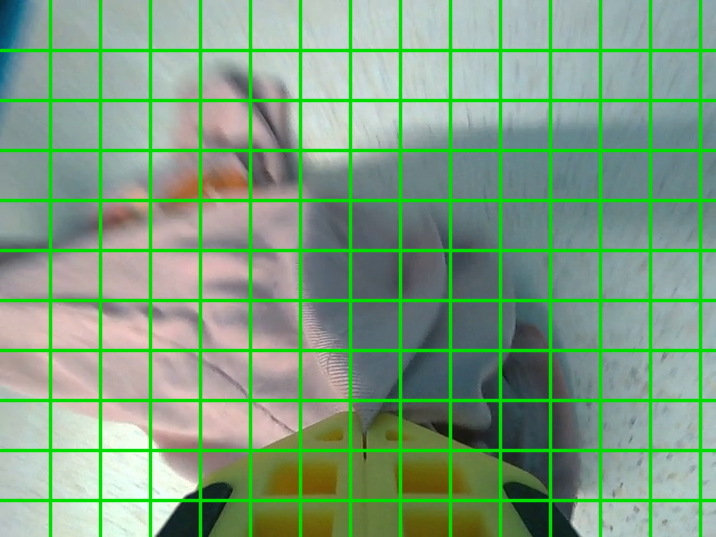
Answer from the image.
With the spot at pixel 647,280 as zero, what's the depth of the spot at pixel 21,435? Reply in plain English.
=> That's about 221 millimeters.
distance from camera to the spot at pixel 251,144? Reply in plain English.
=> Roughly 338 millimeters from the viewpoint.
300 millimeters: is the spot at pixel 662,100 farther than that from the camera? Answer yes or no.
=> no
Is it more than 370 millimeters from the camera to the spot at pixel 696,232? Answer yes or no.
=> no
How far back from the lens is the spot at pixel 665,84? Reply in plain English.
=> It's 219 millimeters away.
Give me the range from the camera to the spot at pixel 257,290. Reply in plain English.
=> 256 millimeters.
